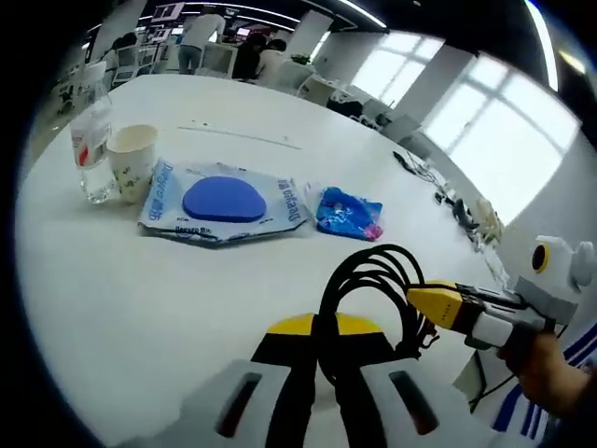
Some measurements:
<question>Which lies at the greater depth: the surface at <218, 321> or the surface at <233, 137>?</question>
<answer>surface at <233, 137></answer>
<question>Estimate the camera's range to the surface at <372, 134>. Report lengths in inches. Just the number.</question>
<answer>38.0</answer>
<question>Compute the depth of the surface at <288, 286> in camera coordinates. Report lengths in inches. Just the number.</question>
<answer>8.4</answer>
<question>How far from the surface at <208, 363> is the surface at <282, 216> (inches)? Just the number.</question>
<answer>7.7</answer>
<question>Does the surface at <208, 363> fall at a range of less than 3.1 inches from the camera? Reply YES or NO.</question>
<answer>NO</answer>
